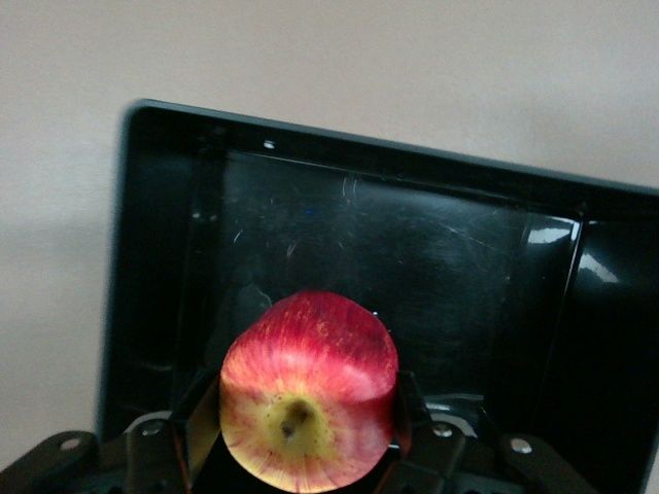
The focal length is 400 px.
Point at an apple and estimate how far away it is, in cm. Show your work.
Pixel: (309, 391)
Endpoints: (219, 386), (393, 398)
Size in the image = √((393 − 219)² + (398 − 386)²) = 174 px
Real size ≈ 6.2 cm
Depth = focal length × real size / size in the image = 400 × 6.2 / 174 = 14.3 cm
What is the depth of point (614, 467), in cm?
26.1
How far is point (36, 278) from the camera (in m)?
0.30
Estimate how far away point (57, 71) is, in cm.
28.3
